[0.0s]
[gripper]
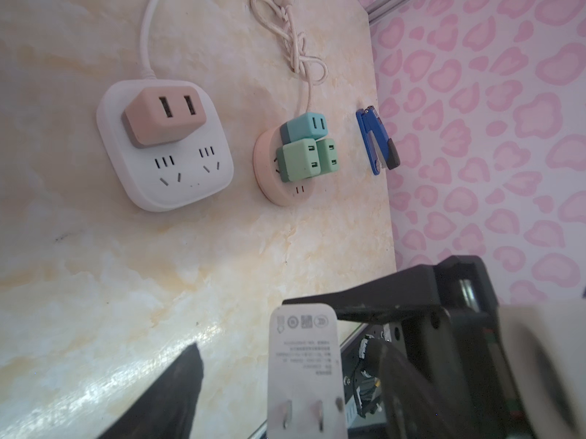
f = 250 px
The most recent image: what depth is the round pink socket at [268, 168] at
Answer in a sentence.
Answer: The depth is 11.7 inches.
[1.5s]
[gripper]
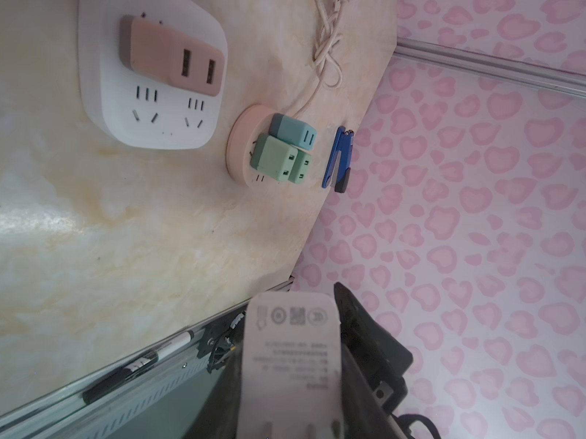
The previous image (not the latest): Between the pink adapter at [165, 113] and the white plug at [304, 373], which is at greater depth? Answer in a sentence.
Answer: The pink adapter is deeper.
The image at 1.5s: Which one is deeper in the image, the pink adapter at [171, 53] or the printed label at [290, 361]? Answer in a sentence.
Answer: The pink adapter lies farther out.
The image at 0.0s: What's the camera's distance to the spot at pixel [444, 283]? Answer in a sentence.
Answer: The camera is 4.9 inches from the spot at pixel [444, 283].
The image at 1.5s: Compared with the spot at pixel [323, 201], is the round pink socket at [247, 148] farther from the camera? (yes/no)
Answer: No
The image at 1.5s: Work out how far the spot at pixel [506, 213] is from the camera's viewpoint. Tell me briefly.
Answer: About 24.9 inches from the camera.
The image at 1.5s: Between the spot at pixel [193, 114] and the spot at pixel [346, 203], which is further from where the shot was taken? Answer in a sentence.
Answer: It would be the spot at pixel [346, 203].
